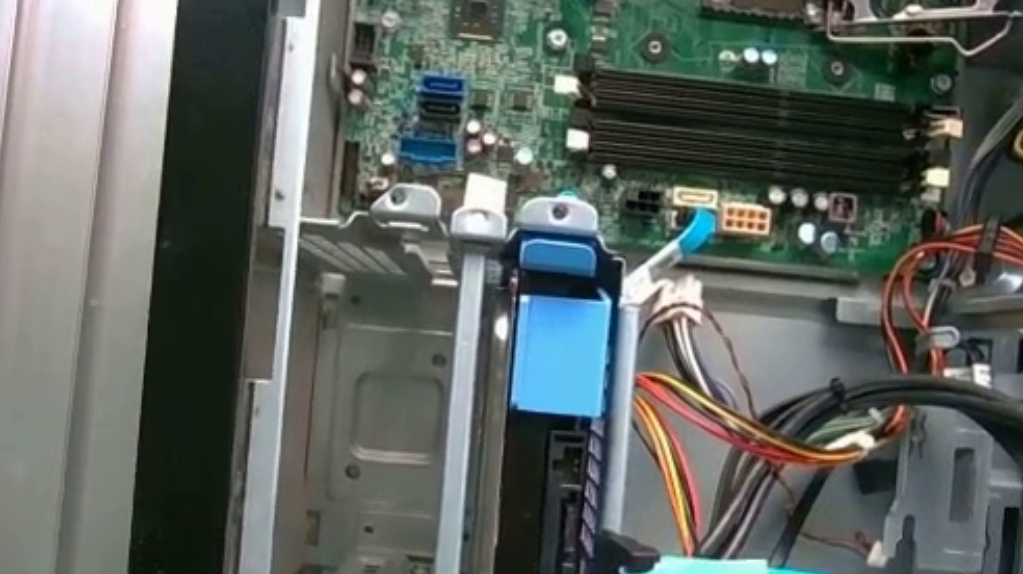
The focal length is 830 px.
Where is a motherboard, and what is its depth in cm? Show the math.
Pixel: (587, 15)
Edges: (357, 14), (956, 60)
Span in the image = √((956 - 357)² + (60 - 14)²) = 601 px
Physical span ≈ 24.6 cm
Depth = focal length × physical span / span in the image = 830 × 24.6 / 601 = 34.0 cm
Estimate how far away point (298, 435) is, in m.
0.313
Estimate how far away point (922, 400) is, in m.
0.278
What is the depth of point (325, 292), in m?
0.338
